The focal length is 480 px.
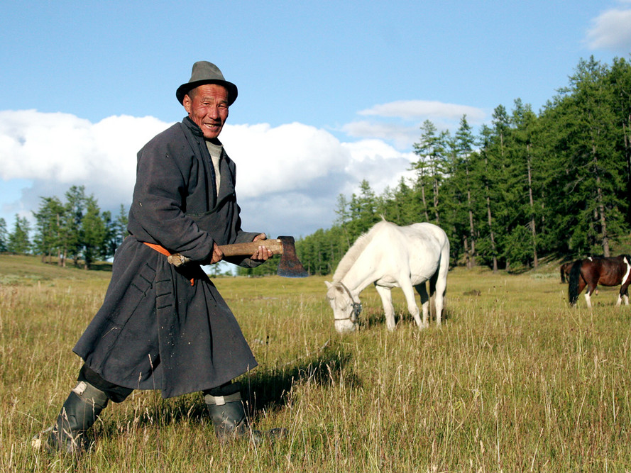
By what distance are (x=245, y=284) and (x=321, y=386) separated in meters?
36.7

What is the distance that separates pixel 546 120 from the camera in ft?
184

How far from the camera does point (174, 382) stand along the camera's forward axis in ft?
10.5

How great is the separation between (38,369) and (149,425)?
2.96 m

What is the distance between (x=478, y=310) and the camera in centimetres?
1177

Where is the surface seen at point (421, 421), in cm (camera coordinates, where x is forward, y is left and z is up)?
(341, -76, -131)

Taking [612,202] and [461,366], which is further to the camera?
[612,202]

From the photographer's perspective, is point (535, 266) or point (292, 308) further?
point (535, 266)

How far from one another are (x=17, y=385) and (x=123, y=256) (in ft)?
10.1

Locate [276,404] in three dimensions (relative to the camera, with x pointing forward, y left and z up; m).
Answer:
(4.48, 0.36, -1.57)

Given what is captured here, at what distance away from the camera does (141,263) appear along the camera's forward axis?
130 inches

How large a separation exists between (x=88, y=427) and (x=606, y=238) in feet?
141

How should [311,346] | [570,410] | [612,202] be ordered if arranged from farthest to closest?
[612,202] > [311,346] > [570,410]

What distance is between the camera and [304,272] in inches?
146

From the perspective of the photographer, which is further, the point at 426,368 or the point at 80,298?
the point at 80,298

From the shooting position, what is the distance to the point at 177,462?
306cm

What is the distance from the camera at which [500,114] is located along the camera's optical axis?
5925 centimetres

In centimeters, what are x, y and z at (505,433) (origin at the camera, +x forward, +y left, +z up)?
(340, -135, -140)

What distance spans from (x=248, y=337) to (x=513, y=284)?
933 inches

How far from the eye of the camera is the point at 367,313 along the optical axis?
467 inches

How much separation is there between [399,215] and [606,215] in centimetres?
3464

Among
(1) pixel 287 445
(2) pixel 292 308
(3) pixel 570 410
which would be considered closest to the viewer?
(1) pixel 287 445

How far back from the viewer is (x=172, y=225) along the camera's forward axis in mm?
3130
